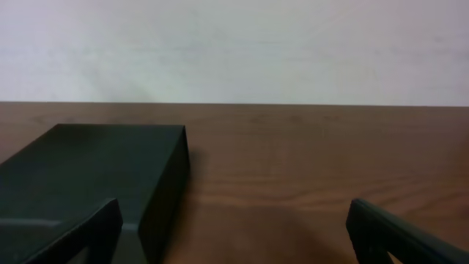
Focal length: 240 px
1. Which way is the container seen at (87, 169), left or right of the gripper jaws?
left
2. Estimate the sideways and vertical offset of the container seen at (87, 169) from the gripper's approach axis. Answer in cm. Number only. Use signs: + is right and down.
[-16.5, 7.9]
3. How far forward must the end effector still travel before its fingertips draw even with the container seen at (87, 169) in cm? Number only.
15.3
